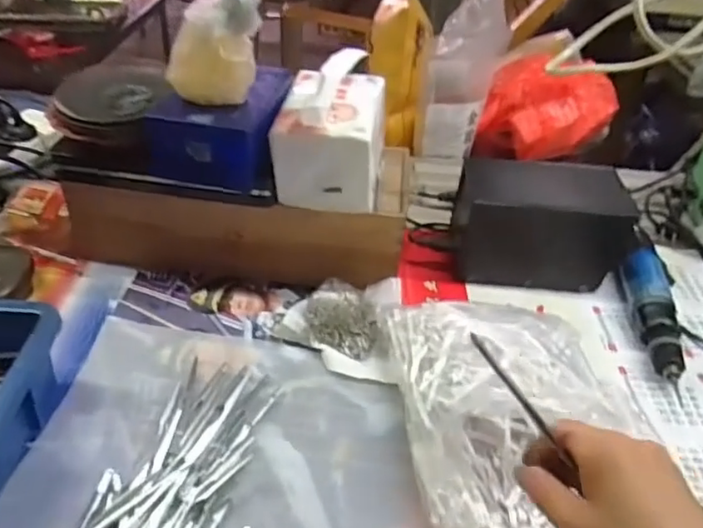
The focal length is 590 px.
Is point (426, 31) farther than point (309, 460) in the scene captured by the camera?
Yes

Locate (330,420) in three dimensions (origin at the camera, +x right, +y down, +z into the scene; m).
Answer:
(-0.017, 0.128, 0.484)

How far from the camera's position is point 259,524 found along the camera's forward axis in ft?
1.332

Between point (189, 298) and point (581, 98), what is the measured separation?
597 millimetres

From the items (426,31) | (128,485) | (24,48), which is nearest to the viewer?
(128,485)

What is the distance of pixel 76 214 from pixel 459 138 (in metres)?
0.517

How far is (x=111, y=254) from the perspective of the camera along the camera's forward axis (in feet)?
2.026

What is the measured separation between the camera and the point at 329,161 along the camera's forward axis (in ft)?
1.687

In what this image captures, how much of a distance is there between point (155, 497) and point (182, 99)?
1.055 ft

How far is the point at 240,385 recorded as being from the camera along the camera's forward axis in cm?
50.1

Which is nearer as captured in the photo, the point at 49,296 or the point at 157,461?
the point at 157,461

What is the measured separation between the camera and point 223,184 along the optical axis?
507 mm

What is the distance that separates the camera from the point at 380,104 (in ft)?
1.882

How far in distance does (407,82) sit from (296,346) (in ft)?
1.612

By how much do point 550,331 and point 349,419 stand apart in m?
0.177

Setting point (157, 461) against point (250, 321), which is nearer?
point (157, 461)

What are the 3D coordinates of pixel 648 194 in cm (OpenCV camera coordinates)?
(38.2, -9.0, 78.7)

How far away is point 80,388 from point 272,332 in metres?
0.174

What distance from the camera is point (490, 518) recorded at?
415mm

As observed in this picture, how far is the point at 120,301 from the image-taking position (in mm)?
572

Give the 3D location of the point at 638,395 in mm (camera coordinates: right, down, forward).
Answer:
(253, 116, 538)

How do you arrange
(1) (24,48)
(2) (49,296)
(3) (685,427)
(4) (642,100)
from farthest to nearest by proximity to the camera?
(4) (642,100) → (1) (24,48) → (2) (49,296) → (3) (685,427)

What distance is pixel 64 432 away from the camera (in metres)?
0.447
